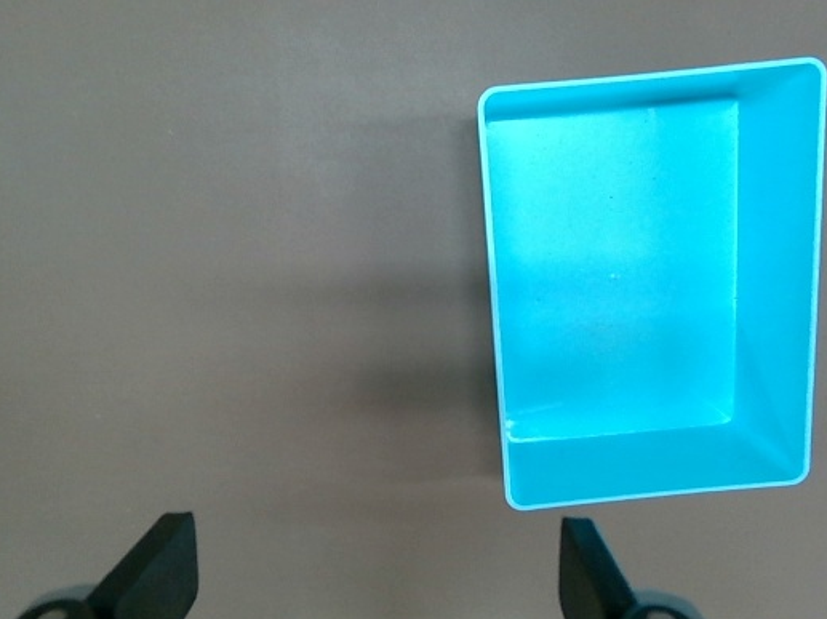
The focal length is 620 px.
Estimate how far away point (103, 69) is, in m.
0.510
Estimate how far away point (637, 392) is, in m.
0.572
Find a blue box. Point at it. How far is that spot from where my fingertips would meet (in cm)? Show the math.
Where the fingertips would meet: at (383, 533), depth ≈ 16.4 cm
Blue box: at (653, 200), depth ≈ 53.5 cm
Forward = object depth - fingertip depth = 53.5 - 16.4 = 37.1 cm
Right of the fingertips ≈ 20.9 cm
Down from the fingertips ≈ -15.3 cm
Straight-line distance = sqrt(forward^2 + right^2 + down^2) = sqrt(37.1^2 + 20.9^2 + (-15.3)^2) = 45.2 cm
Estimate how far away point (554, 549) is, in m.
0.608
